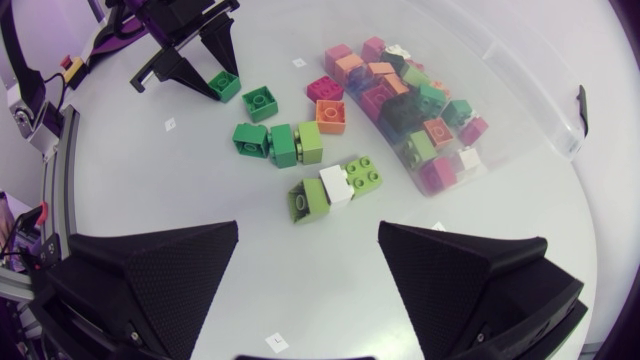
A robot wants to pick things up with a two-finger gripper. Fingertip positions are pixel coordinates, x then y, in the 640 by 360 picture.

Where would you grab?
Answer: [[292, 182], [293, 123]]

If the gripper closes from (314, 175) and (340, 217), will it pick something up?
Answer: Yes

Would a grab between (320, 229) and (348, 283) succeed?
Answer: No

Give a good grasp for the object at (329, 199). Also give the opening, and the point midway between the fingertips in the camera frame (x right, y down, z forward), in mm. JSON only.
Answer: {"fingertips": [[305, 175], [331, 227]], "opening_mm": 56, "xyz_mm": [7, 30, 211]}

